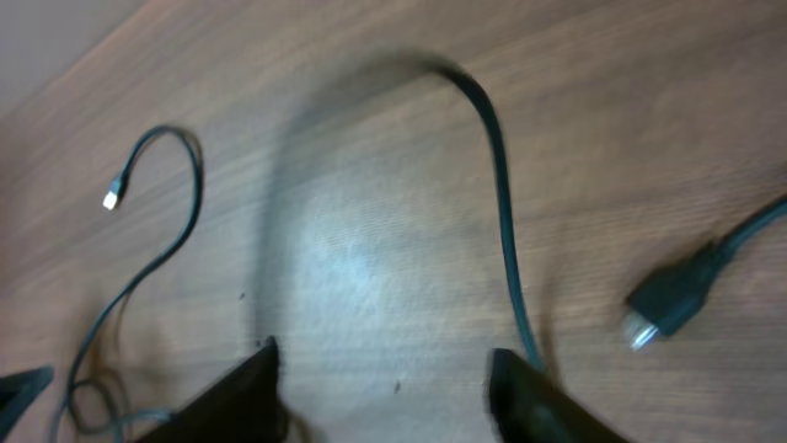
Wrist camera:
### Is the small plug @ (668, 299) positioned less than 0.056 meters from the arm's fingertips? (yes/no)
No.

